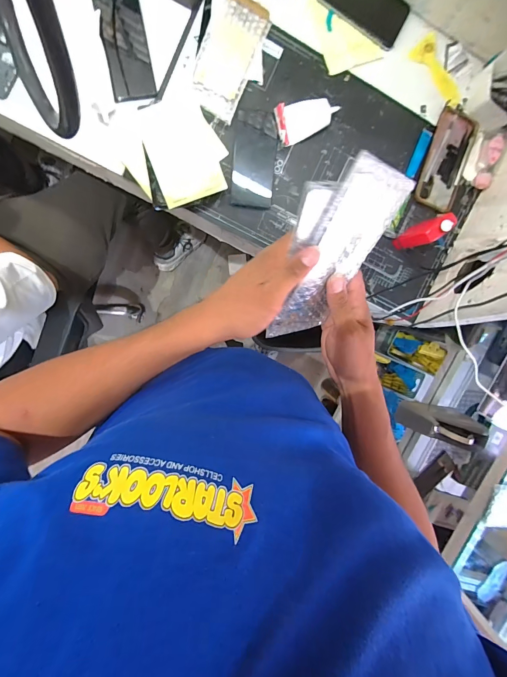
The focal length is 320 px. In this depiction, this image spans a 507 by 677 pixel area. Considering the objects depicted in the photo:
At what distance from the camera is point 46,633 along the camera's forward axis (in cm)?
11.8

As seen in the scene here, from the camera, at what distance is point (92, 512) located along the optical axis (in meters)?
0.151

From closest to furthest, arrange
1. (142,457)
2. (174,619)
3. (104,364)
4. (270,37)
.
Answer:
(174,619)
(142,457)
(104,364)
(270,37)

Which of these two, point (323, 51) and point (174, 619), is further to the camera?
point (323, 51)

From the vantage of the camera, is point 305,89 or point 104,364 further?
point 305,89

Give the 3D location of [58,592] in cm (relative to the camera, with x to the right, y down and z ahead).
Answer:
(-7.7, 10.0, 12.7)

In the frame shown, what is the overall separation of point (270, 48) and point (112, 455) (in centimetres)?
65.0

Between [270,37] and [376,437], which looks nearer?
[376,437]

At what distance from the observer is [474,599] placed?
25.17 inches

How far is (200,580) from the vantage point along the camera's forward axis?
13.7 centimetres

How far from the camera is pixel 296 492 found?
0.637 feet

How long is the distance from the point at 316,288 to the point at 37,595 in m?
0.301

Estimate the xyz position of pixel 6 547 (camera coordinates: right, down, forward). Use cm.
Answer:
(-10.9, 9.2, 14.1)

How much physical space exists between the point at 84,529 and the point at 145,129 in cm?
59.0

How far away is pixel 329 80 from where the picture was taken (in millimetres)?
546

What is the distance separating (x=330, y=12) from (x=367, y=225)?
472 millimetres

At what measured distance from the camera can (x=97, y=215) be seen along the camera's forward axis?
75.1 cm

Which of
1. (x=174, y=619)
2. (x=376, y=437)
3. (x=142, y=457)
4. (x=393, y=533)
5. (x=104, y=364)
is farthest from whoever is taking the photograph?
(x=376, y=437)

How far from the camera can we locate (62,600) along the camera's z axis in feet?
0.410

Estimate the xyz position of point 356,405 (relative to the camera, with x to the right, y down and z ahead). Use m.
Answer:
(0.122, 0.078, 0.378)

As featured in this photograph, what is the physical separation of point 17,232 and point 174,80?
0.466m

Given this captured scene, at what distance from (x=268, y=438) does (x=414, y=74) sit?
673 millimetres

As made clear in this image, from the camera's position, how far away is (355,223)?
308 millimetres
